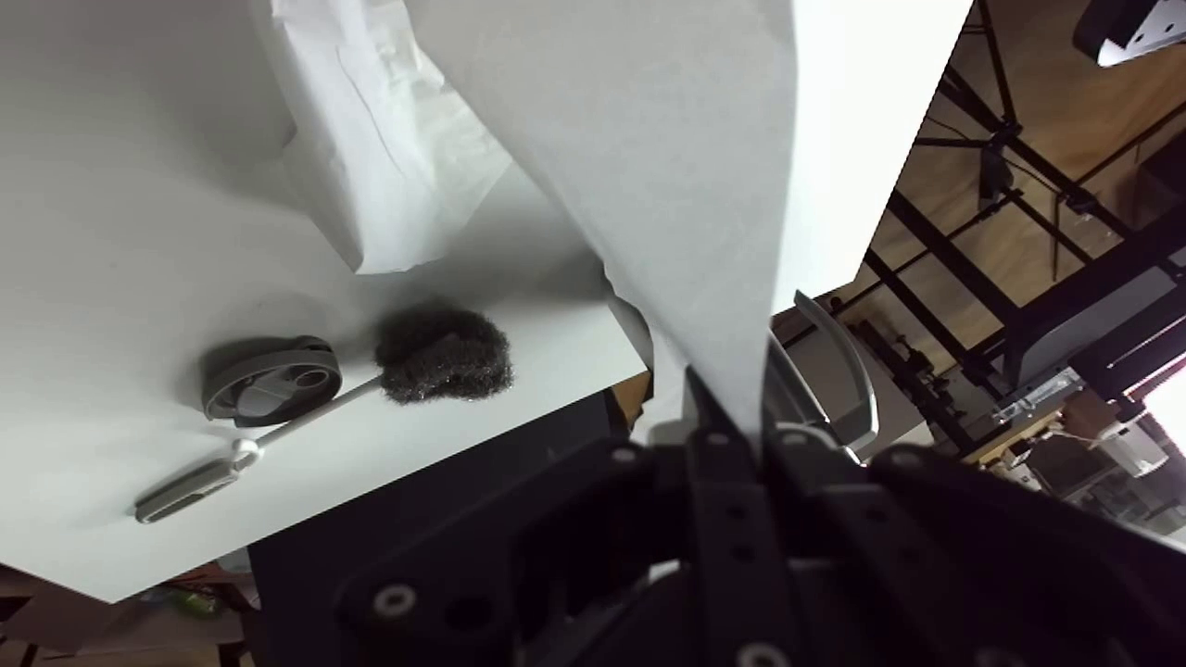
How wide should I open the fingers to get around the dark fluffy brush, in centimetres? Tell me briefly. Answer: The real width of the dark fluffy brush is roughly 9.4 cm.
